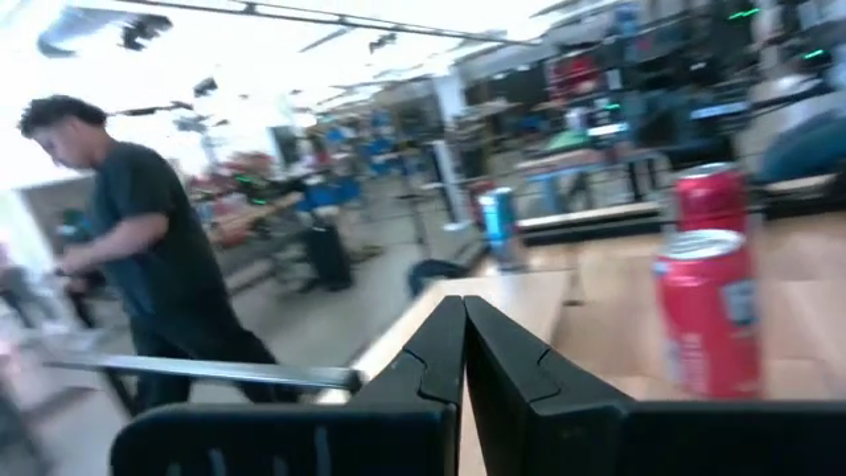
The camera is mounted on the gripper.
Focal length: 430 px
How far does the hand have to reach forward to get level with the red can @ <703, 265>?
174 mm.
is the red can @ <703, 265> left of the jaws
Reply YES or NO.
NO.
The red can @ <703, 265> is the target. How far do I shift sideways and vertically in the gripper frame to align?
181 mm to the right, then 59 mm down.
